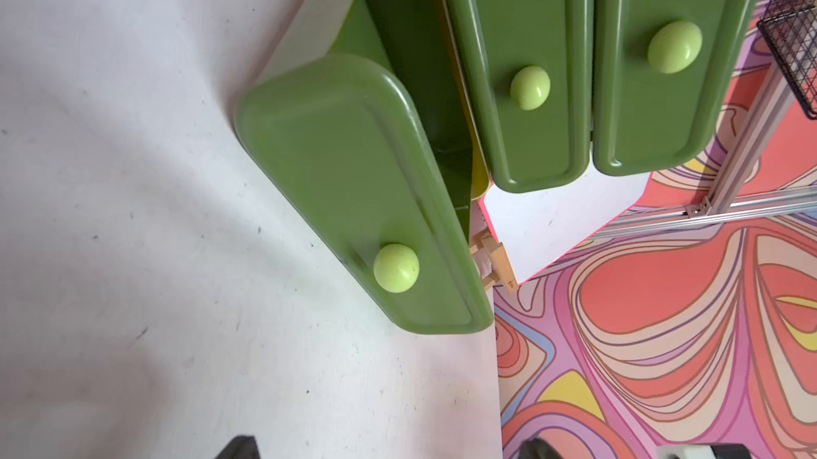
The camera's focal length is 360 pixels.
- Suppose the gripper extends 9 inches forward. Do the fingertips end up short of the point level with the round light-green knob at 677,43? True or false?
= False
- Which horizontal side of the robot's hand does the round light-green knob at 677,43 occupy in the photo?
= right
- Which vertical direction in the image should the gripper move in to line up with the round light-green knob at 677,43?
= up
